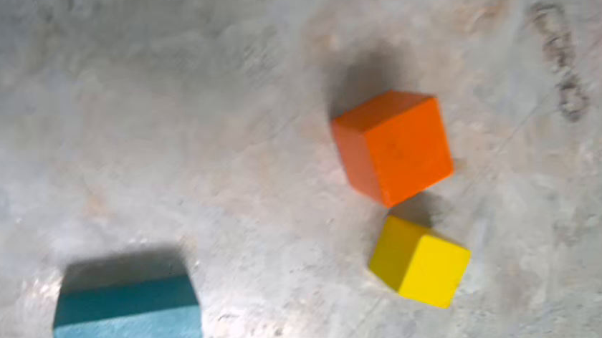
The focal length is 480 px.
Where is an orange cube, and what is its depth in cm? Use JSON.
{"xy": [393, 147], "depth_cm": 16.6}
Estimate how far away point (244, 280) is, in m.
0.197
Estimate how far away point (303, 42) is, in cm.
18.0
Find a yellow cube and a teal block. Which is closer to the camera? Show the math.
Yellow cube: at (420, 261), depth ≈ 18.6 cm
Teal block: at (127, 336), depth ≈ 16.5 cm
Comparison: 16.5 < 18.6
Closer to the camera: teal block
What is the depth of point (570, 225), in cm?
23.1
